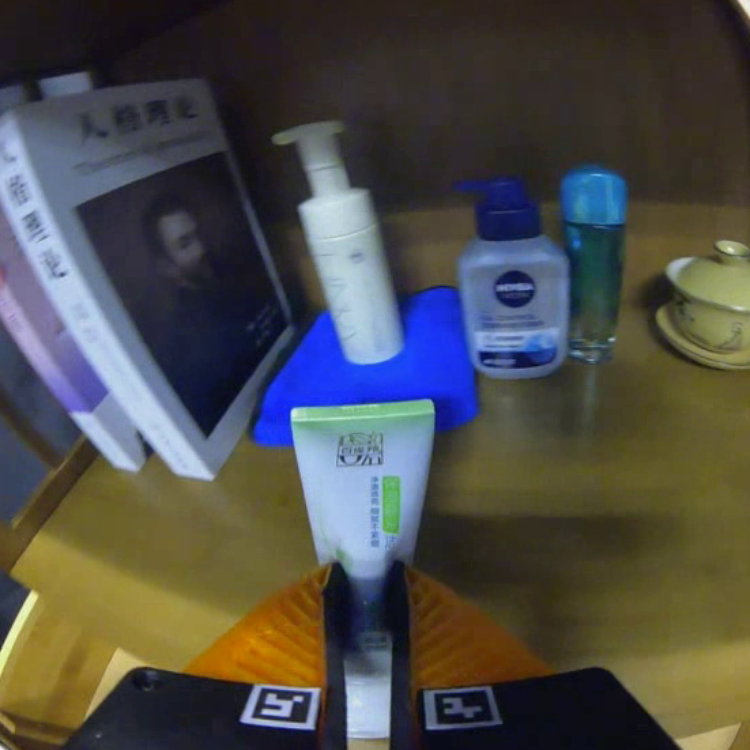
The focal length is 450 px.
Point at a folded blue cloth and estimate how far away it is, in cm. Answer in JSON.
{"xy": [433, 376], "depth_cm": 26.4}
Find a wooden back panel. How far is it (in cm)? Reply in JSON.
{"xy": [501, 78], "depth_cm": 22.0}
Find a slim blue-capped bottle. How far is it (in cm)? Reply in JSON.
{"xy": [592, 267], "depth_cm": 21.5}
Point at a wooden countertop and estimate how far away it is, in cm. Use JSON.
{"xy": [649, 526], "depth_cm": 17.3}
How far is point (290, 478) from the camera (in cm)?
25.3
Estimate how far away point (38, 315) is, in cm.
20.7
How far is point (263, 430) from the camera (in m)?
0.271
